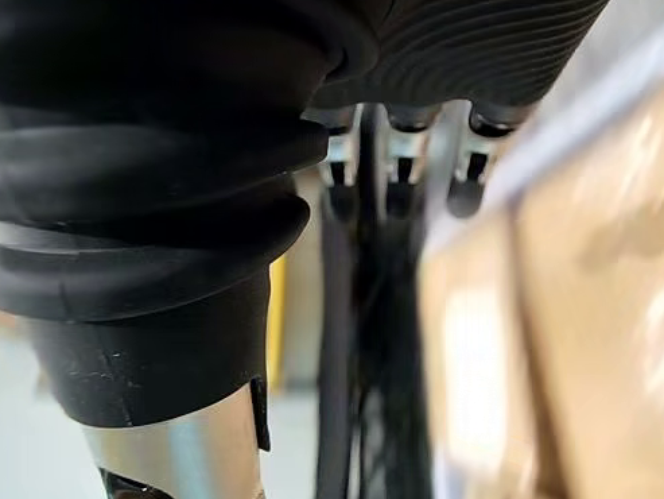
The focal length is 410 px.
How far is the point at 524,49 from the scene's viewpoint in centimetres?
7.4

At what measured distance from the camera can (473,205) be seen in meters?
0.152

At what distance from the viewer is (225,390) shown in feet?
0.248

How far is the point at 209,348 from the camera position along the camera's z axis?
6.9 cm

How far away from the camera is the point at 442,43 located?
2.80 inches

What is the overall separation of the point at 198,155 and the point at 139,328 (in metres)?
0.029

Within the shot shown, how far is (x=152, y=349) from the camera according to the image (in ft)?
0.212

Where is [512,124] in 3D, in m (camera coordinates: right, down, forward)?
(0.049, -0.034, 0.110)

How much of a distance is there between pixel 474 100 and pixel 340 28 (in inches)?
1.88

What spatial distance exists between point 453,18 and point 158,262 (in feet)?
0.190

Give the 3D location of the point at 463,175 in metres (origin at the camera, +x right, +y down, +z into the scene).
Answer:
(0.047, -0.026, 0.144)

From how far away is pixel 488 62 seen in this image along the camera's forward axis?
7.8 cm

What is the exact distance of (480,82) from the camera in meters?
0.084

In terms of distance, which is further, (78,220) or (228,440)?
(228,440)

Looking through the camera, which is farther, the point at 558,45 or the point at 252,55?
the point at 558,45

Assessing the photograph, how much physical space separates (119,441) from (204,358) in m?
0.021

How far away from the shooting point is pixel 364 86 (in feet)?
0.285

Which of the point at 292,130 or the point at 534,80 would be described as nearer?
the point at 292,130

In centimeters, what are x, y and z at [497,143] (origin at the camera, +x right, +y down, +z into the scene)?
(5.0, -3.2, 12.2)

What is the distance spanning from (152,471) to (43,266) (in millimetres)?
45
